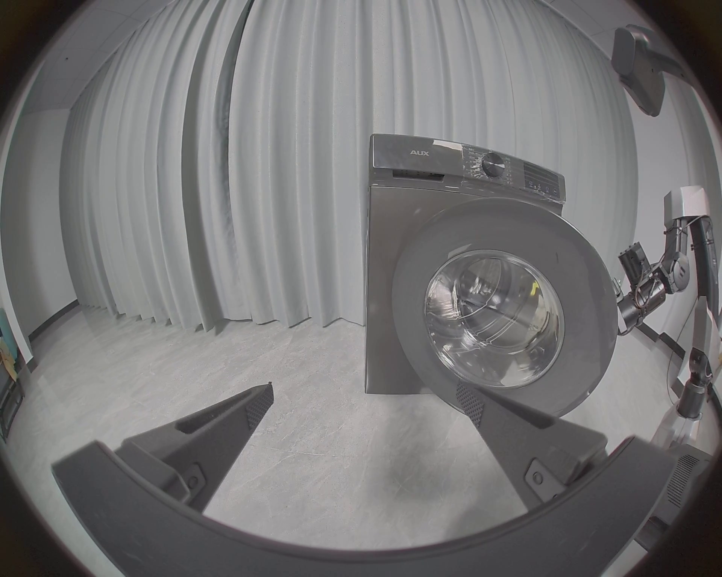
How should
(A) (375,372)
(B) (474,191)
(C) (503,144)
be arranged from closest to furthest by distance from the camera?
(B) (474,191) < (A) (375,372) < (C) (503,144)

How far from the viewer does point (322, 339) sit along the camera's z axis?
1.027 m

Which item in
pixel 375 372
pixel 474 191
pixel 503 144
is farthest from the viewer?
pixel 503 144

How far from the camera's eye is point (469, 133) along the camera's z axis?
0.737 meters

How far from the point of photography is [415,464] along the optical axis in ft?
1.480

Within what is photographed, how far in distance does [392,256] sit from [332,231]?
23.30 inches

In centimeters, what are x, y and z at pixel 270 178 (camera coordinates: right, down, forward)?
(-42.8, -53.1, 82.1)

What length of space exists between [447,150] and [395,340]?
525 millimetres

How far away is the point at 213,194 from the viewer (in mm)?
794

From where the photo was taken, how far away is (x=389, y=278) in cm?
50.1

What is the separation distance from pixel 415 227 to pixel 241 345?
40.12 inches

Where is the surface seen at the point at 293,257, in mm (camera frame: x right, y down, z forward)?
(-358, -164, 1016)

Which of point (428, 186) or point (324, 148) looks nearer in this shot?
point (428, 186)

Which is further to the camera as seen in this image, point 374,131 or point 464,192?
point 374,131

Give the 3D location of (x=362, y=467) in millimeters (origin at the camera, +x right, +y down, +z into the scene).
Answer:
(7, 527, 451)

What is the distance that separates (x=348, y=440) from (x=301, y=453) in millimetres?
155

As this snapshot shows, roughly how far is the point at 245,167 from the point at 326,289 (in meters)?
0.780

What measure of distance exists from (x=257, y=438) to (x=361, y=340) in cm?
66.2

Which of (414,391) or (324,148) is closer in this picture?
(414,391)

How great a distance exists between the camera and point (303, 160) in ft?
2.691

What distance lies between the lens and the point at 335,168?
2.794 feet

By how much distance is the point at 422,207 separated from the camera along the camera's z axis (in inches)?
16.80

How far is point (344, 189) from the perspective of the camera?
2.870 feet
